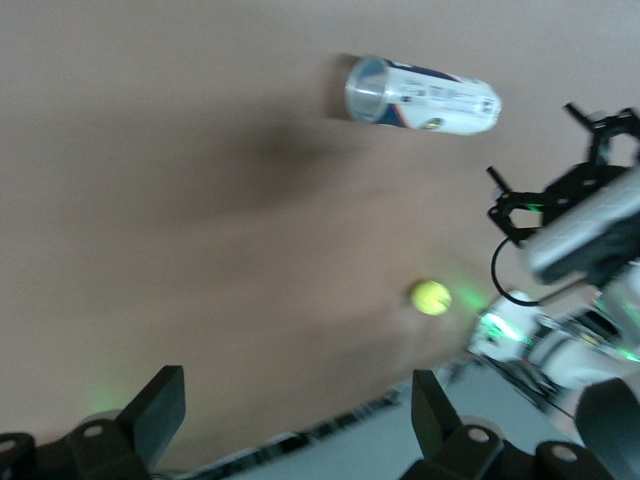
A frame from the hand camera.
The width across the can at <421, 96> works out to 0.069 metres.
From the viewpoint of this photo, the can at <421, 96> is 0.454 metres away.
